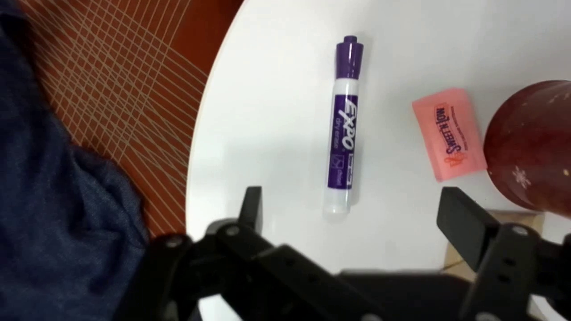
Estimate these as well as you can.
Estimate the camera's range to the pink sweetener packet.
~0.220 metres.
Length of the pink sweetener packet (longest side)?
~0.060 metres.
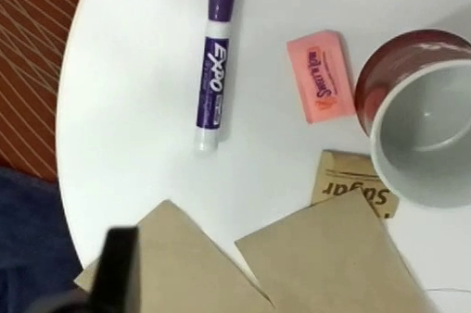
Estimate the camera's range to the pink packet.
~0.462 metres.
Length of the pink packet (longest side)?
~0.061 metres.
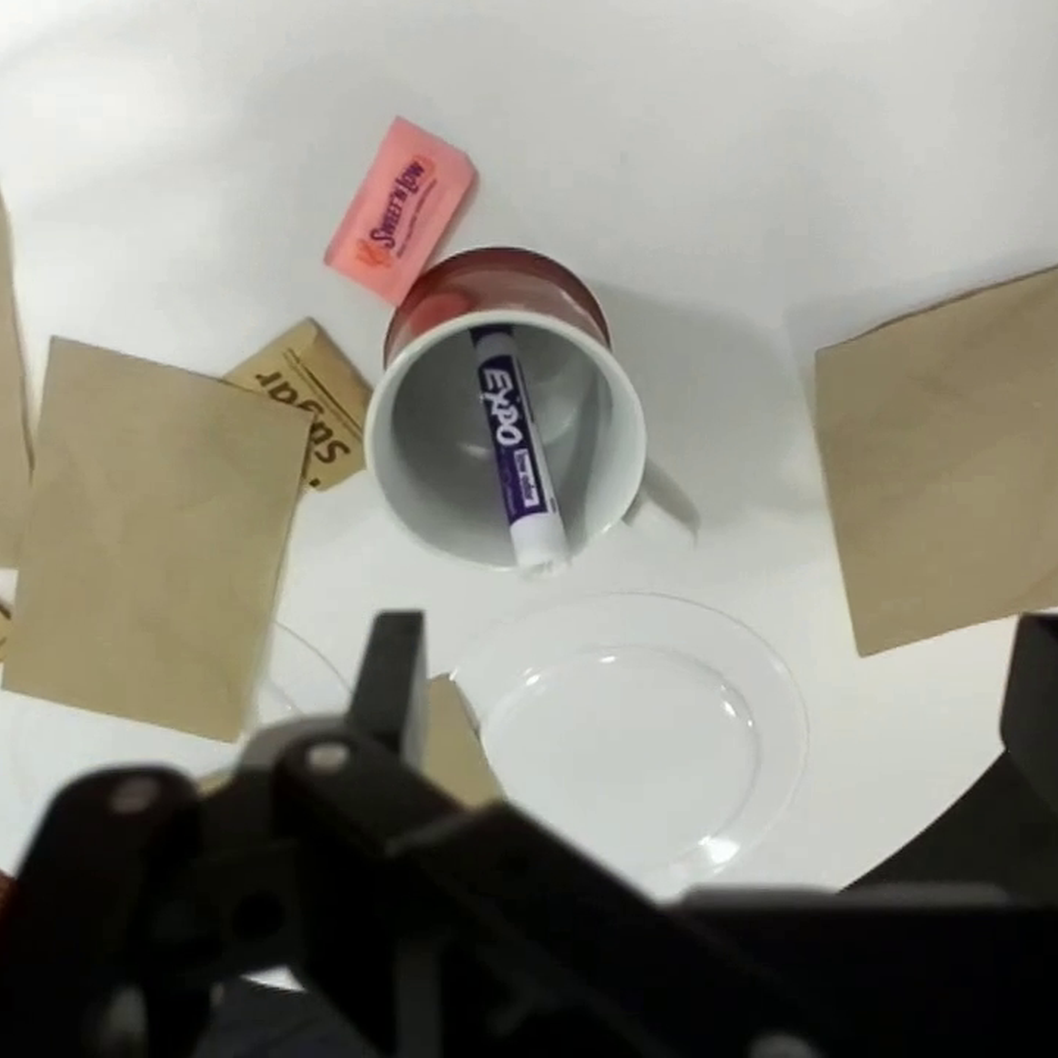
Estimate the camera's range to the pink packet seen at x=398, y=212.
~0.397 metres.
